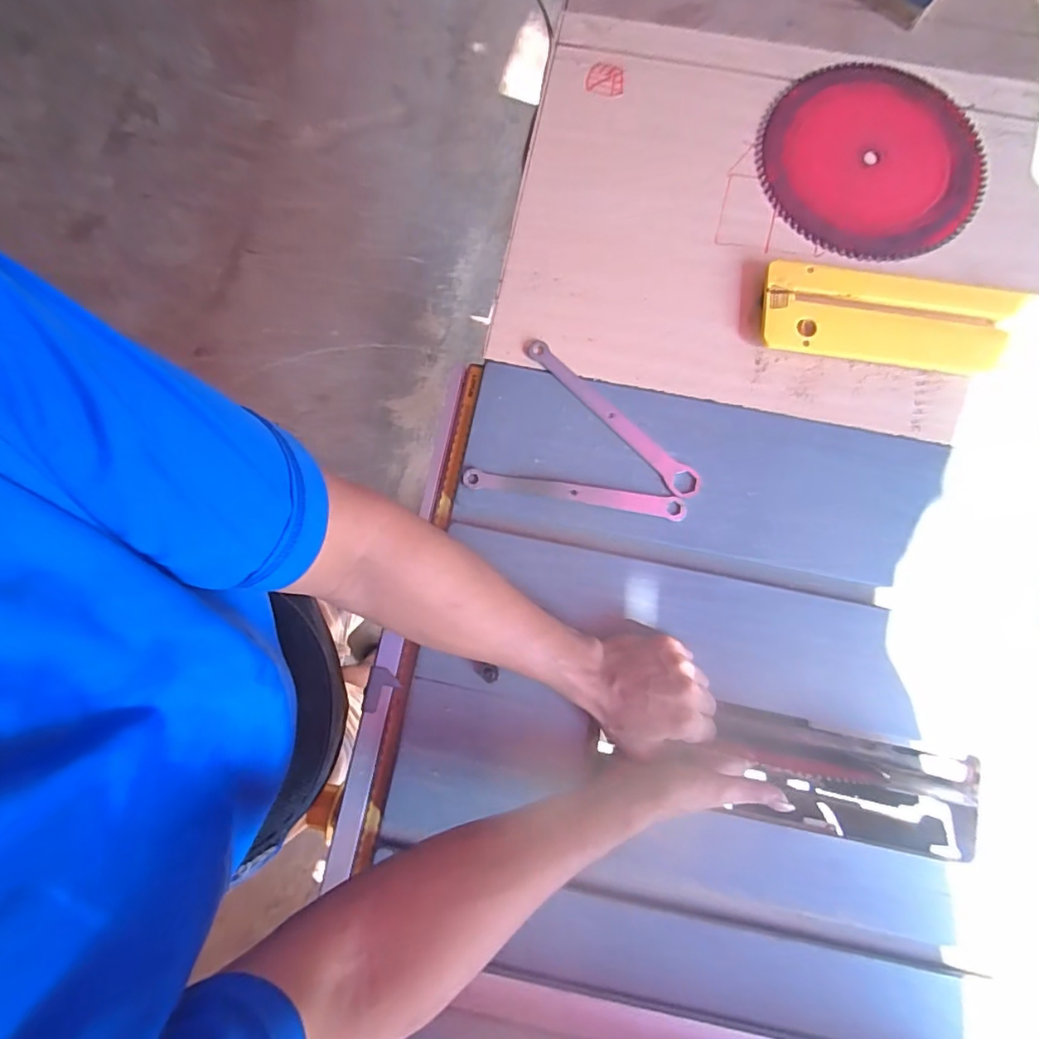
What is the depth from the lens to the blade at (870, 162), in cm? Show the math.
Opposite edges: (754, 162), (986, 162)
Real span across the view: about 25.5 cm
Span in pixels = 986 - 754 = 232 px
Focal length: about 530 px
Depth = focal length * real span / span in pixels = 530 * 25.5 / 232 = 58.3 cm
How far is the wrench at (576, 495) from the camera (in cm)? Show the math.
Opposite edges: (462, 478), (686, 510)
Real span across the view: about 22.3 cm
Span in pixels = sqrt((686 - 462)^2 + (510 - 478)^2) = 226 px
Depth = focal length * real span / span in pixels = 530 * 22.3 / 226 = 52.3 cm
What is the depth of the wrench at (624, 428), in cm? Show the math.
Opposite edges: (534, 340), (694, 494)
Real span across the view: about 22.7 cm
Span in pixels = sqrt((694 - 534)^2 + (494 - 340)^2) = 222 px
Depth = focal length * real span / span in pixels = 530 * 22.7 / 222 = 54.2 cm
